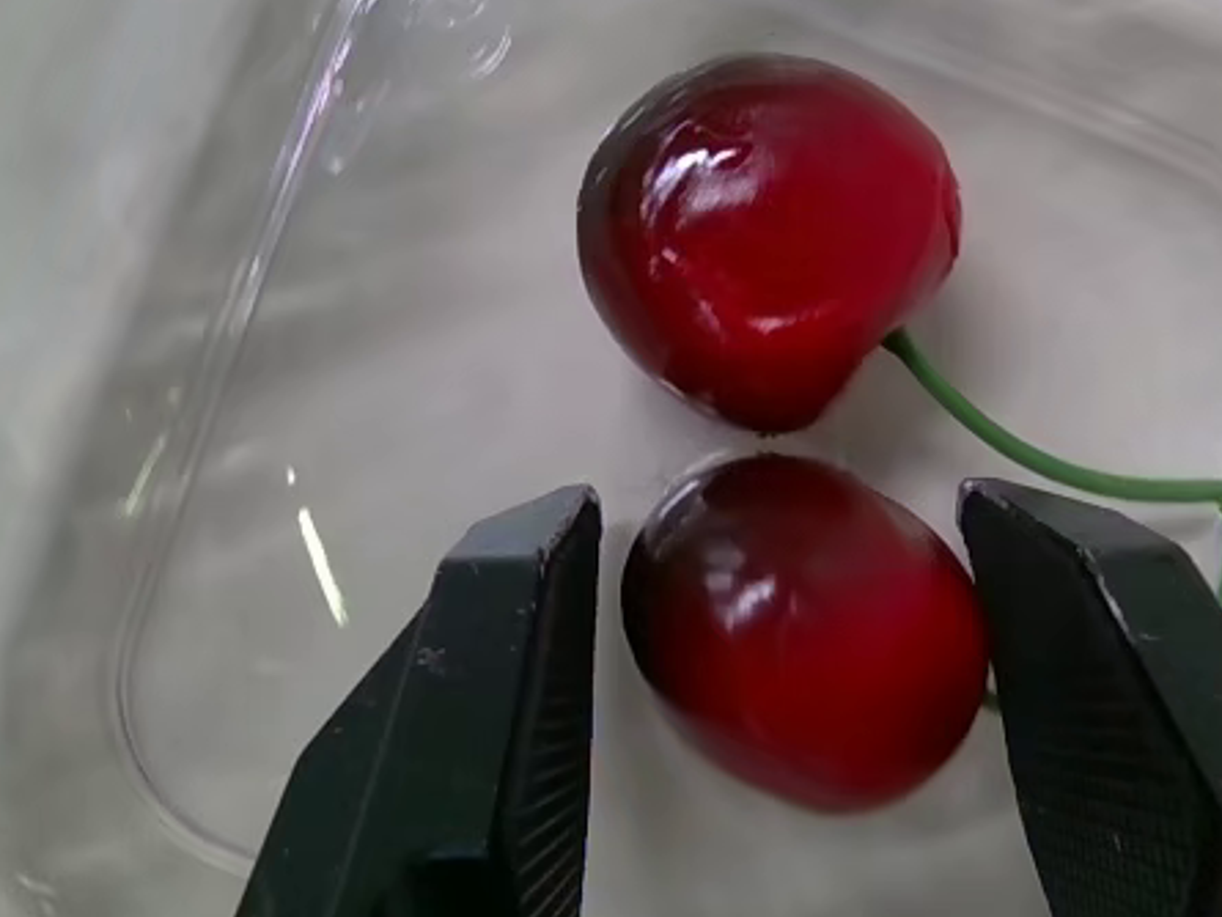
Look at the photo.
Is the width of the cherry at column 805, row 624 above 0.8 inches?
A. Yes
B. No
A
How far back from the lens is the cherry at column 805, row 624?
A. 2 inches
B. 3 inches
B
